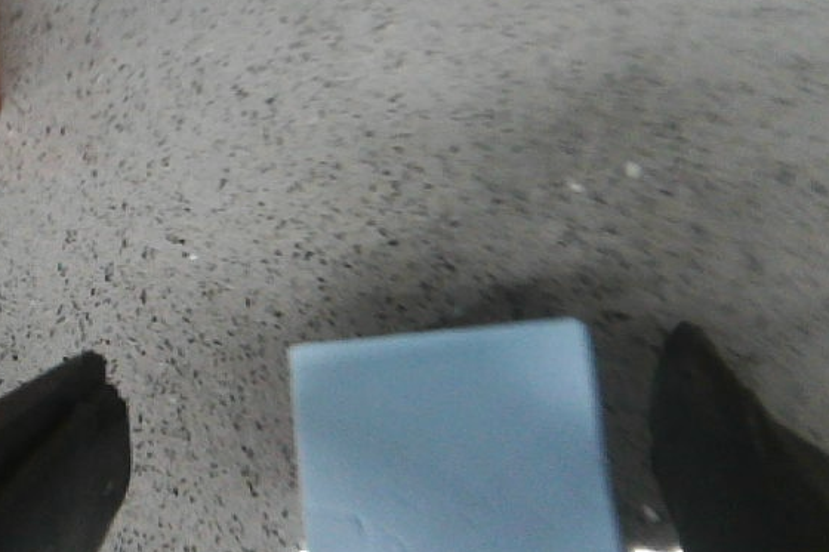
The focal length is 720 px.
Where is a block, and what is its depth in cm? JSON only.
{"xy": [461, 524], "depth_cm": 13.5}
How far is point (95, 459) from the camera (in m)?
0.09
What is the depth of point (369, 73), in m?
0.22
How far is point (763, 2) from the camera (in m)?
0.20
